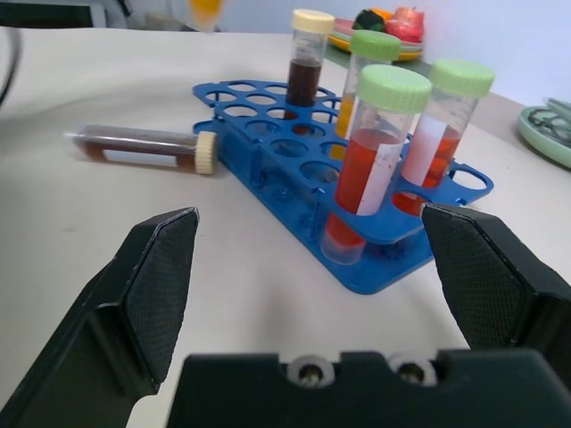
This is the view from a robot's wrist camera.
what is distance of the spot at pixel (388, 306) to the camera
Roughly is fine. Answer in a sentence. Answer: The spot at pixel (388, 306) sits 20 centimetres from the camera.
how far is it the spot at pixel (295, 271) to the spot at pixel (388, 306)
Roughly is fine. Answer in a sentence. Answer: Between the spot at pixel (295, 271) and the spot at pixel (388, 306), the distance is 6 centimetres.
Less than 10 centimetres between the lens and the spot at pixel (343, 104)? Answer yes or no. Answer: No.
